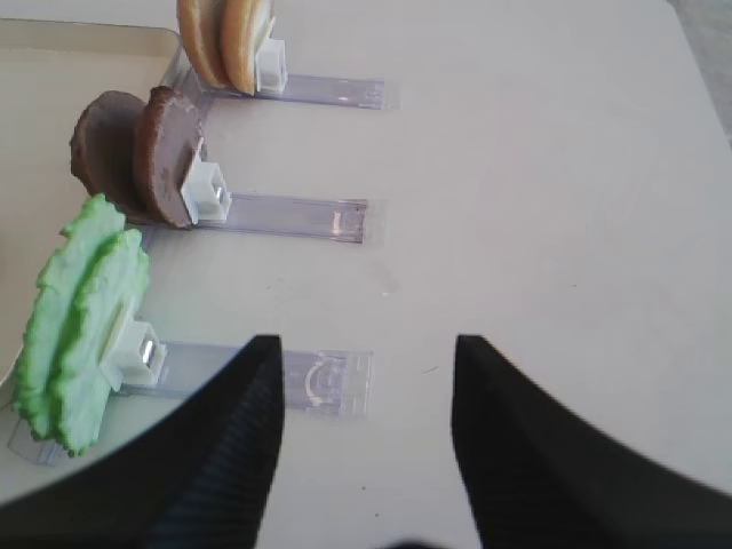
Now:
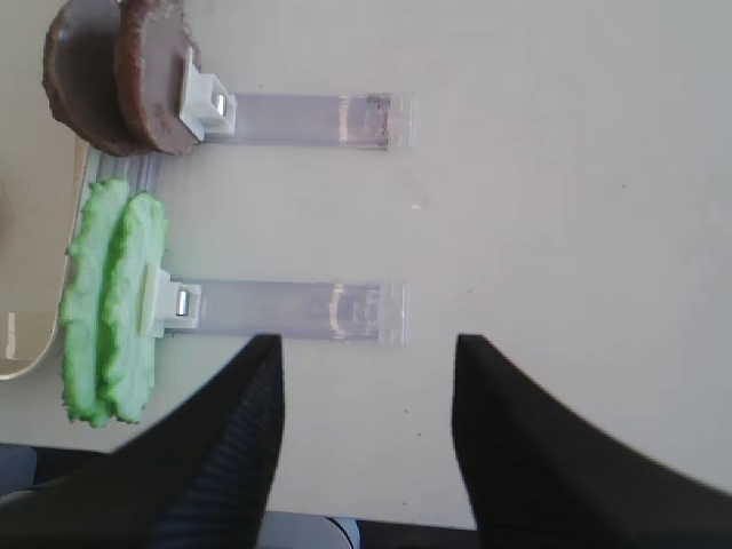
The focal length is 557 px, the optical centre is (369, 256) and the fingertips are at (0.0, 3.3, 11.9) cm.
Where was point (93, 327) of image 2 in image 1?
[58, 318]
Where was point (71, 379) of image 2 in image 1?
[26, 364]
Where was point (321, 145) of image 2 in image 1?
[302, 237]
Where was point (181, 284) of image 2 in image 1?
[150, 327]
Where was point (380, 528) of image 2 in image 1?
out of view
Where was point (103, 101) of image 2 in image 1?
[117, 167]
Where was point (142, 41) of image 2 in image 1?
[164, 114]
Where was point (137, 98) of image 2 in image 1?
[150, 154]
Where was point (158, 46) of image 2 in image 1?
[175, 127]
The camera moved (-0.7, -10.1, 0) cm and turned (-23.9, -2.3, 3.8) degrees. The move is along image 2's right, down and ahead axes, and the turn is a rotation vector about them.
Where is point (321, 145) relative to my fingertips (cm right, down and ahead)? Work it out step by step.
Match in image 1: (302, 237)
Lens distortion: small
Corrected for the turn = (302, 237) rotated by (23.9, 2.3, -3.8) degrees = (309, -9)
Shift in y = -9 - 145 = -154 px
Pixels from centre = -9 - 256 = -265 px
Depth = (focal length × move down - pixels from centre × move ahead) / shift = (557 × (-10.1) - (-265) × 0) / (-154) = (-5625.7 - 0) / (-154) = -5625.7 / (-154) = 36.5 cm
Right of the camera = (x - centre x) × depth / focal length = (321 - 369) × 36.5 / 557 = -3.1 cm
Down from the camera = (y - centre y) × depth / focal length = (145 - 256) × 36.5 / 557 = -7.3 cm
From the fingertips = (right, down, depth) - fingertips = (-3.1, -7.3, 36.5) - (0.0, 3.3, 11.9) = (-3.1, -10.6, 24.6) cm
Is that point where the fingertips would close? no
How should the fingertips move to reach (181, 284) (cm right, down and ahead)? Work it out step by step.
Match in image 1: (150, 327)
Lens distortion: small
Corrected for the turn = (150, 327) rotated by (23.9, 2.3, -3.8) degrees = (167, 105)
Shift in y = 105 - 284 = -179 px
Pixels from centre = 105 - 256 = -151 px
Depth = (focal length × move down - pixels from centre × move ahead) / shift = (557 × (-10.1) - (-151) × 0) / (-179) = (-5625.7 - 0) / (-179) = -5625.7 / (-179) = 31.4 cm
Right of the camera = (x - centre x) × depth / focal length = (181 - 369) × 31.4 / 557 = -10.6 cm
Down from the camera = (y - centre y) × depth / focal length = (284 - 256) × 31.4 / 557 = 1.6 cm
From the fingertips = (right, down, depth) - fingertips = (-10.6, 1.6, 31.4) - (0.0, 3.3, 11.9) = (-10.6, -1.7, 19.5) cm
Is that point where the fingertips would close? no
